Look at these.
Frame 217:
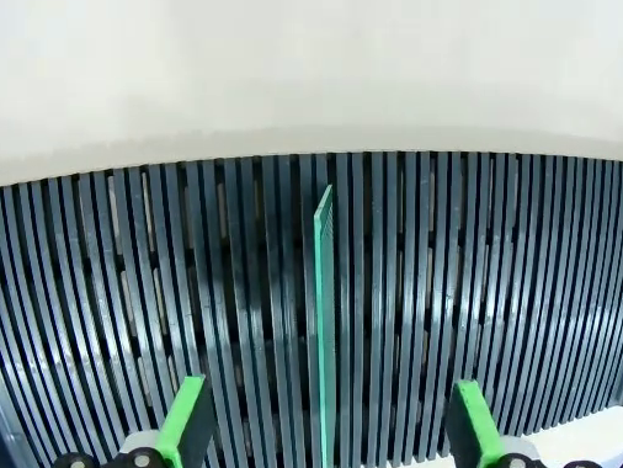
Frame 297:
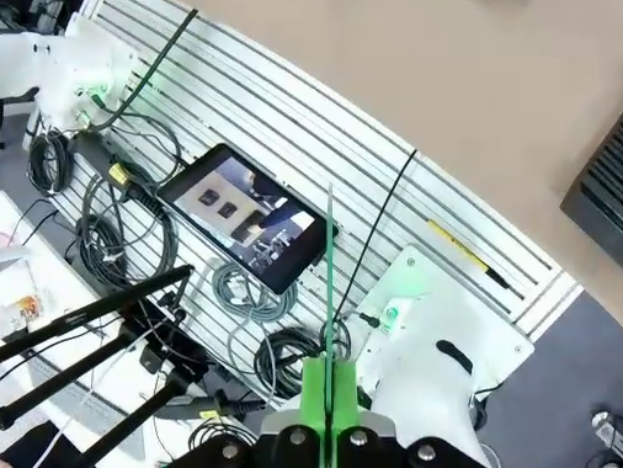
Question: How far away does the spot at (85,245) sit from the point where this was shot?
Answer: Approximately 845 millimetres.

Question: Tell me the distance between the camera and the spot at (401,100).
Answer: 458 millimetres, roughly.

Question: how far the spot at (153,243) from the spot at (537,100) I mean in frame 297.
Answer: Estimated: 685 millimetres.

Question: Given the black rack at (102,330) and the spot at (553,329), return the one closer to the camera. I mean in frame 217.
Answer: Pretty sure it's the black rack at (102,330).

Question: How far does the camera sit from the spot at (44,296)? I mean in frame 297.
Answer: I'd estimate 930 millimetres.

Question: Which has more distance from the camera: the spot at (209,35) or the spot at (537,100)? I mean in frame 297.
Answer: The spot at (209,35).

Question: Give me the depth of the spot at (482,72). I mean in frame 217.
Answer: 211 millimetres from the camera.

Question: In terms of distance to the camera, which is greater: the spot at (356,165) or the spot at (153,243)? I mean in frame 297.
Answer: The spot at (153,243) lies farther out.

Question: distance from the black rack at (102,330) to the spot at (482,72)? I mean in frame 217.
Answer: The distance is about 231 millimetres.

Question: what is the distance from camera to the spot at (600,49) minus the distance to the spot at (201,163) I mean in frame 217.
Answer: The gap is 34 millimetres.

